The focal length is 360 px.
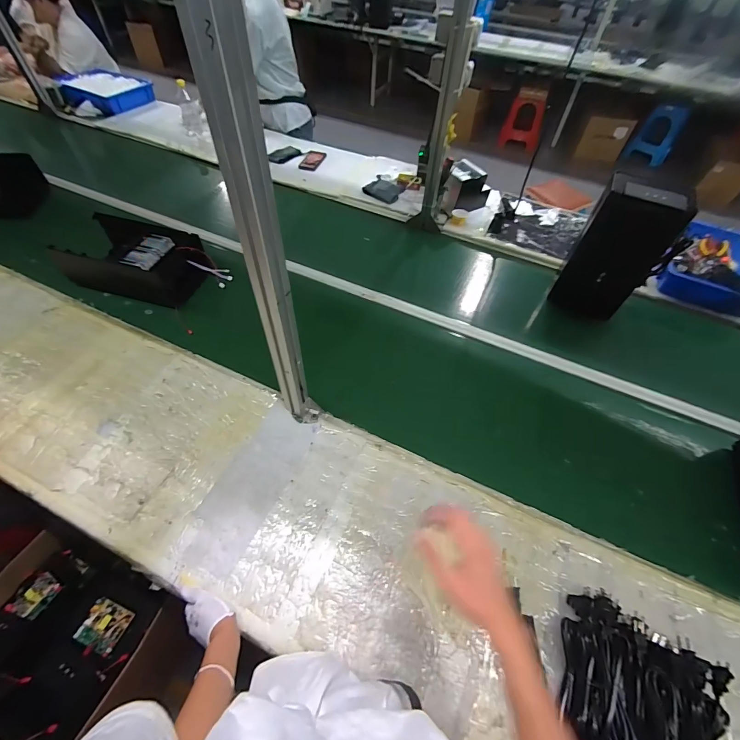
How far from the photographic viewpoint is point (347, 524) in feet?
2.30

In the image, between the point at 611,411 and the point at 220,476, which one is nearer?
the point at 220,476

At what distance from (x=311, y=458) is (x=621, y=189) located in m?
0.97

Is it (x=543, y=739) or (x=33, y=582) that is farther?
(x=33, y=582)

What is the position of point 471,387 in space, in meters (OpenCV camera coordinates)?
(0.257, 0.045, 0.901)

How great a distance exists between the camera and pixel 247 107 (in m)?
0.36

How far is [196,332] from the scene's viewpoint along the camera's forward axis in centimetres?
99.4

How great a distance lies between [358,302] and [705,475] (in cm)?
92.8

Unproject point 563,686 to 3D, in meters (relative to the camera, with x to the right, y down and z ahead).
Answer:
(0.303, 0.496, 0.558)

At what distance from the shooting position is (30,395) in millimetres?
852

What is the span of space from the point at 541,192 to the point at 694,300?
3.380 feet

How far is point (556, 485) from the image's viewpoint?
2.515 feet

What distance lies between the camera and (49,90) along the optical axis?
1743 millimetres

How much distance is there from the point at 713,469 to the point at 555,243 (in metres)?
0.82

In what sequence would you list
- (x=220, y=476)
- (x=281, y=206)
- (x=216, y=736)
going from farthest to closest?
(x=281, y=206)
(x=220, y=476)
(x=216, y=736)

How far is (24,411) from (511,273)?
145.7cm

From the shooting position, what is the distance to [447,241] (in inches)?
52.36

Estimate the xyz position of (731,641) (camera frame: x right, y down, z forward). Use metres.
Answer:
(0.617, 0.465, 0.610)

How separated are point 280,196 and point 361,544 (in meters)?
1.30

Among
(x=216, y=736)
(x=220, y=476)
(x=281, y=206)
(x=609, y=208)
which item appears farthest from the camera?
(x=281, y=206)

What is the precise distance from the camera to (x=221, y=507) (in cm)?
71.7

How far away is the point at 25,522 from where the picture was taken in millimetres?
1038

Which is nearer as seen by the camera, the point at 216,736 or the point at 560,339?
the point at 216,736
